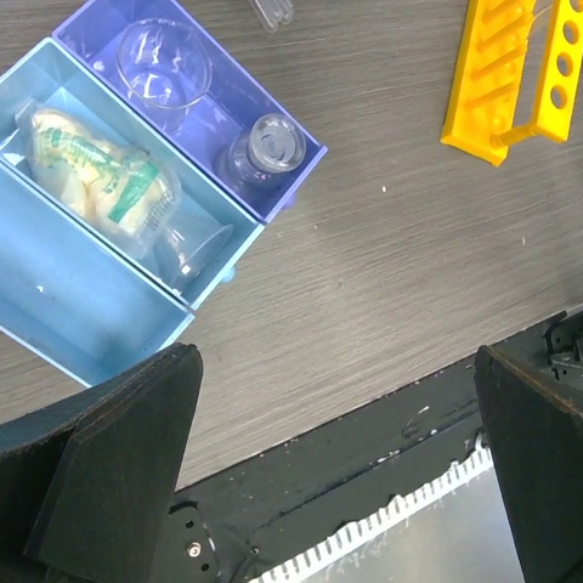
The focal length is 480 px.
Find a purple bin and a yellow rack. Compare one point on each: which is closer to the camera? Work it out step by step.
Purple bin: pixel (233, 102), depth ≈ 36.5 cm
Yellow rack: pixel (480, 128), depth ≈ 48.6 cm
Compare the depths: 36.5 < 48.6
Closer to the camera: purple bin
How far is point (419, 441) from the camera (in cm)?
48.2
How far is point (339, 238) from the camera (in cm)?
43.8
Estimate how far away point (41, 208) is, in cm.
33.5
